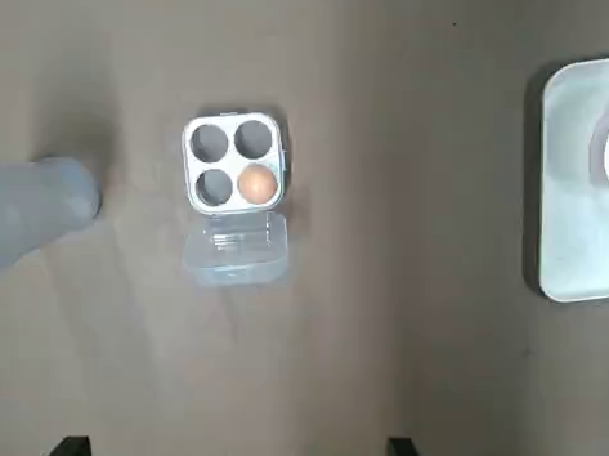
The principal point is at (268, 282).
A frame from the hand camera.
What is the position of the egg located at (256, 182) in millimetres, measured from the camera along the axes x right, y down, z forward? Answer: (-12, -105, 523)
